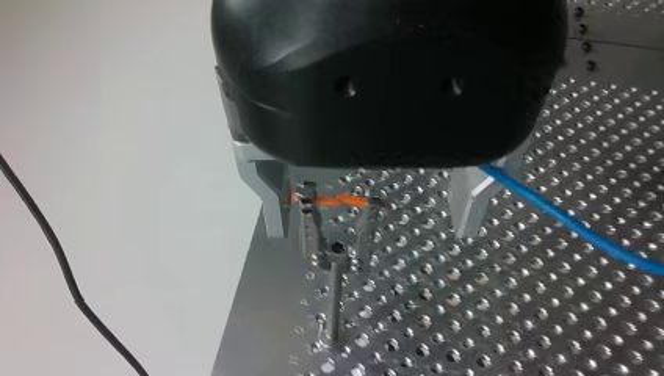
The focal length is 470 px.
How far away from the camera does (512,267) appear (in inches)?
13.89

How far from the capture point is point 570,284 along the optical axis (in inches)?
13.65

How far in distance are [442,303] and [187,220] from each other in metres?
0.204

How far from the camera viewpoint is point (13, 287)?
344mm

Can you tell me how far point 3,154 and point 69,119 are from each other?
6.0 centimetres

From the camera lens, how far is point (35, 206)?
27.2 cm

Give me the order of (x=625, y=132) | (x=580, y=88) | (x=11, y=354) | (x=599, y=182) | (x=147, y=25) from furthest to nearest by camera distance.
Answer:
(x=147, y=25) > (x=580, y=88) > (x=625, y=132) > (x=599, y=182) > (x=11, y=354)

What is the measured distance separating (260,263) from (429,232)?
131 mm

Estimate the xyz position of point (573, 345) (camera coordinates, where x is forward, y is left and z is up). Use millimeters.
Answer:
(324, -160, -97)

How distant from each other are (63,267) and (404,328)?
0.217 meters

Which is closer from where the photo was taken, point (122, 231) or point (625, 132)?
point (122, 231)

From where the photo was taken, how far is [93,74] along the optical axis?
0.472 metres

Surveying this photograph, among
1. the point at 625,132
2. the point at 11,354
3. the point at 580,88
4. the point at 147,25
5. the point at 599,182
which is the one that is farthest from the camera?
the point at 147,25

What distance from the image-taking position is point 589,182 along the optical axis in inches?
15.74

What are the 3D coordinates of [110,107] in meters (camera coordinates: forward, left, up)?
(0.445, 0.211, 0.089)

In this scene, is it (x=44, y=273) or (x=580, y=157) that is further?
(x=580, y=157)

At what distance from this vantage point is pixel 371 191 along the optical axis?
388 millimetres

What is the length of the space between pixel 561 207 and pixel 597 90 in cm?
15.6

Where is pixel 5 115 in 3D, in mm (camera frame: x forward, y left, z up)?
(437, 305, 81)

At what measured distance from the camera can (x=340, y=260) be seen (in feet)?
0.730

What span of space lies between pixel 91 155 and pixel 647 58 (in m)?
0.549

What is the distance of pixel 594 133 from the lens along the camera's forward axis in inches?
17.03

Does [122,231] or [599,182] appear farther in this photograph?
[599,182]
